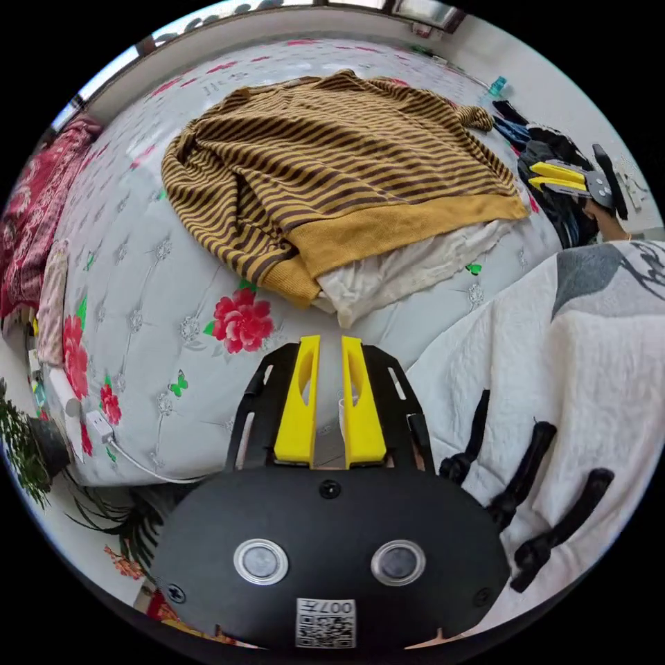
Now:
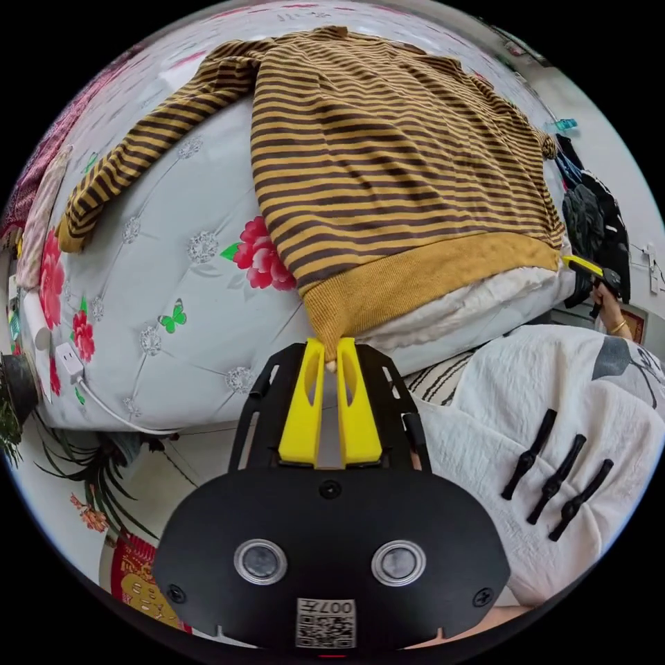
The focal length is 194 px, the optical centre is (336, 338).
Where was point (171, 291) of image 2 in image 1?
[173, 365]
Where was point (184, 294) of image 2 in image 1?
[183, 366]
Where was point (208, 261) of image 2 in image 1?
[195, 338]
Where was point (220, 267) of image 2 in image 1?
[205, 341]
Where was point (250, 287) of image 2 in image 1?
[228, 353]
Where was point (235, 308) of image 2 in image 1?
[220, 371]
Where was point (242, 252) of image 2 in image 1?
[218, 327]
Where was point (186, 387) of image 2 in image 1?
[197, 438]
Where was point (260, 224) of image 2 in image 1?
[225, 304]
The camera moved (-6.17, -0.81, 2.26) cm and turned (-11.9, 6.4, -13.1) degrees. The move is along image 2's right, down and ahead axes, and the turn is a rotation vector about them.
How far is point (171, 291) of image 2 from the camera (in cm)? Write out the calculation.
In image 1: (173, 365)
Lens distortion: too large to triangulate
Depth by eye ≈ 14.0 cm
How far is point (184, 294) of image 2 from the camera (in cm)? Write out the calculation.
In image 1: (183, 366)
Lens distortion: too large to triangulate
Depth by eye ≈ 14.3 cm
